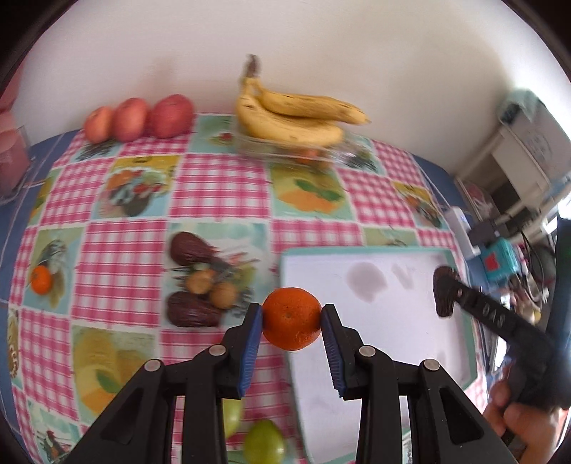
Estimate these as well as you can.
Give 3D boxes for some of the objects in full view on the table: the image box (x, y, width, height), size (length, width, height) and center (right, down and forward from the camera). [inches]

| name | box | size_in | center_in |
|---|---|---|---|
| small brown round fruit | [185, 269, 31, 26] | [1.3, 0.9, 0.7] | [-3.2, 1.9, 7.9] |
| small brown round fruit | [209, 282, 29, 28] | [1.0, 0.9, 0.8] | [-2.3, 2.4, 7.8] |

